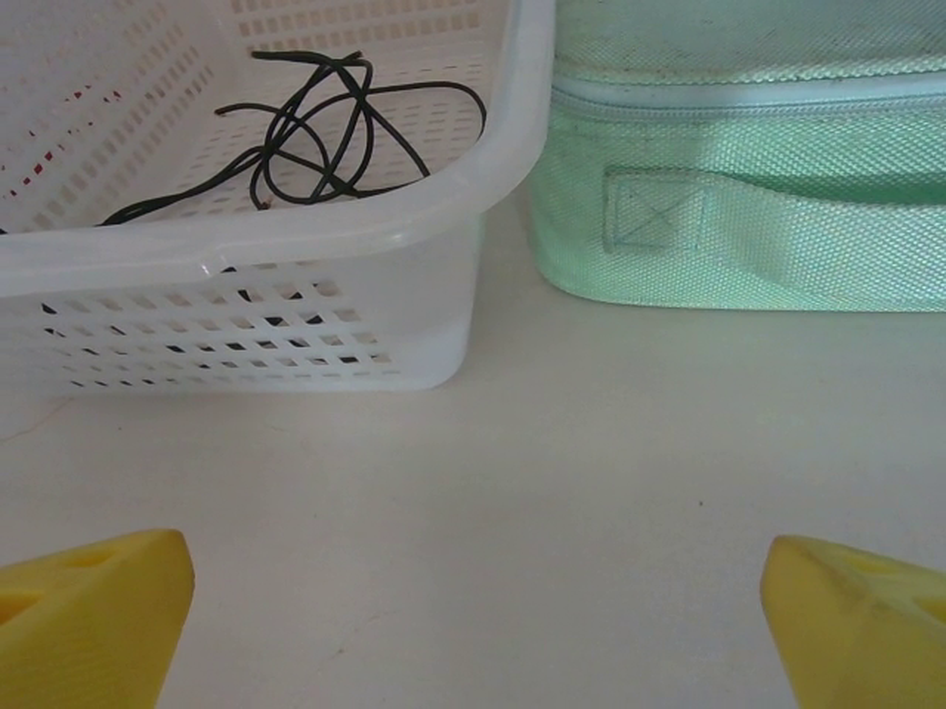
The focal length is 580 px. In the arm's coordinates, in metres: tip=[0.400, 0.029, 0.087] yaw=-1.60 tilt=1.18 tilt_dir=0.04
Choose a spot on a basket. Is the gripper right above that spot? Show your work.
Basket: at (215, 294)
Where the gripper would land: (520, 670)
Gap right in the image ≈ -0.066 m
Gap up in the image ≈ 0.069 m
Image right, in the arm's axes = (cos(yaw), sin(yaw)) = (cos(-1.60), sin(-1.60)) = (-0.029, -1.000)
Image up, in the arm's axes = (-sin(yaw), cos(yaw)) = (1.000, -0.029)
Move = gap right · image right + gap up · image up = -0.066 · (-0.029, -1.000) + 0.069 · (1.000, -0.029) = (0.071, 0.064) m
New position = tip + move = (0.400, 0.029) + (0.071, 0.064) = (0.471, 0.093) m
Length of the move = √(0.071² + 0.064²) = 0.096 m
Lined up (within 0.02 m)? 0.096 ≥ 0.02, so no
